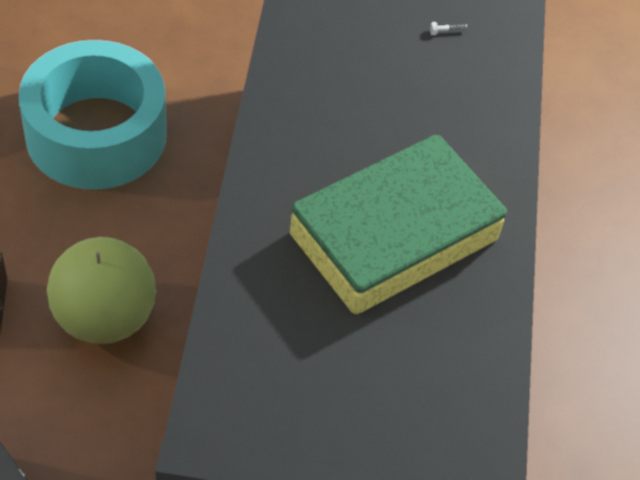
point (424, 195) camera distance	0.654 m
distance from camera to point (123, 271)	0.845 m
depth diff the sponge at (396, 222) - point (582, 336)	-0.277 m
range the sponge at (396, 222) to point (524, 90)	0.145 m
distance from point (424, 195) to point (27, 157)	0.425 m
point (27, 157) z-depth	0.975 m
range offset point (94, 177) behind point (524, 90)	0.215 m
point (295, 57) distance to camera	0.738 m
